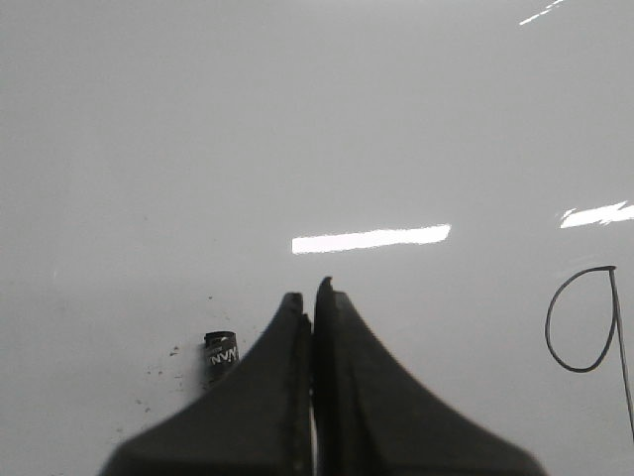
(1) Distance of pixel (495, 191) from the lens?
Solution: Roughly 36.2 cm from the viewpoint.
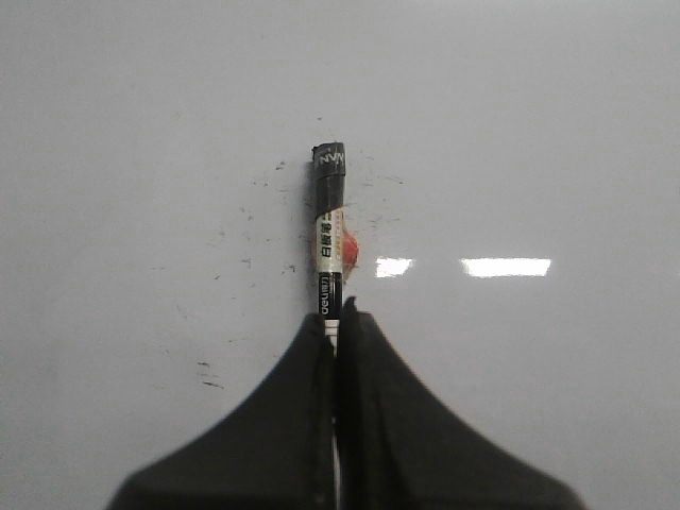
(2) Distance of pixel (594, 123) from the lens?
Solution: Roughly 35.1 cm from the viewpoint.
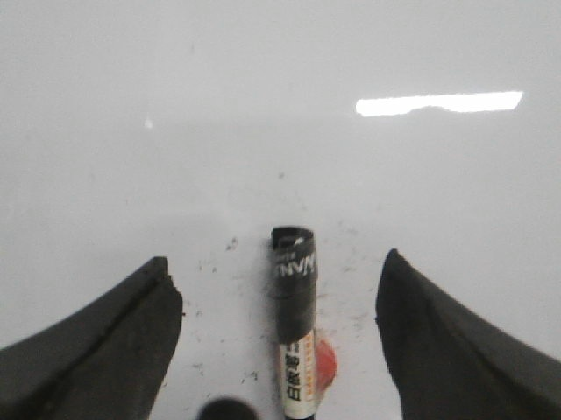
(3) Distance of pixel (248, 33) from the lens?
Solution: Roughly 19.4 cm from the viewpoint.
